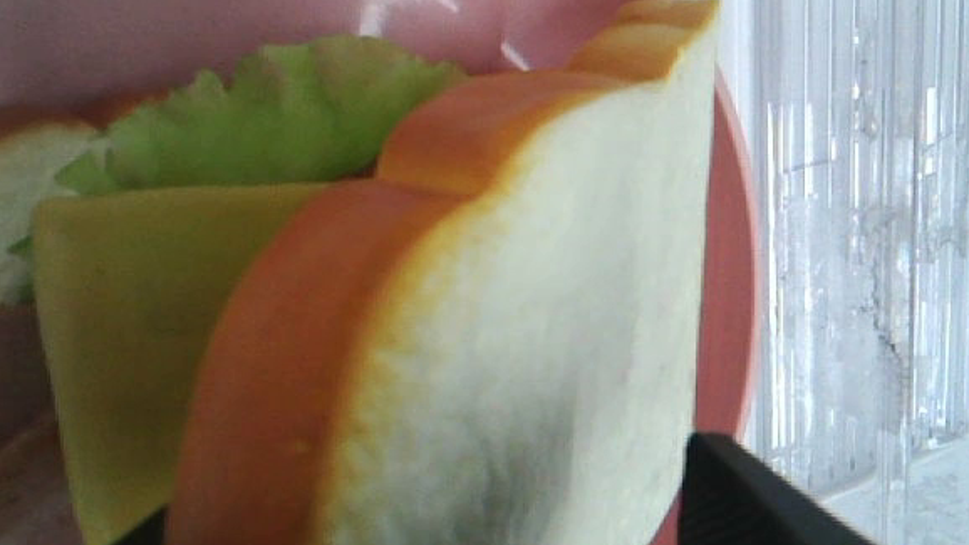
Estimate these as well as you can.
How far vertically does the bread slice at (440, 423) sit from the gripper's forward line, in the gripper's own frame (cm)? Answer in a sentence.
Answer: Seen from the wrist camera, the bread slice at (440, 423) sits off the gripper axis vertically, at 3.5 centimetres up.
How far vertically does the plate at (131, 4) sit from the gripper's forward line, in the gripper's own frame (cm)? Answer in a sentence.
Answer: Seen from the wrist camera, the plate sits off the gripper axis vertically, at 6.6 centimetres up.
do i go right to grab the plate? Reply YES or NO.
Answer: NO
How far to the side of the end effector does the bread slice at (440, 423) lie (cm)? Answer in a sentence.
Answer: The off-center distance of the bread slice at (440, 423) from the gripper centerline is 0.4 centimetres to the left.
Teleop check — nudging the hand 8 centimetres forward, would it still be short of the plate? Reply YES or NO.
Answer: NO
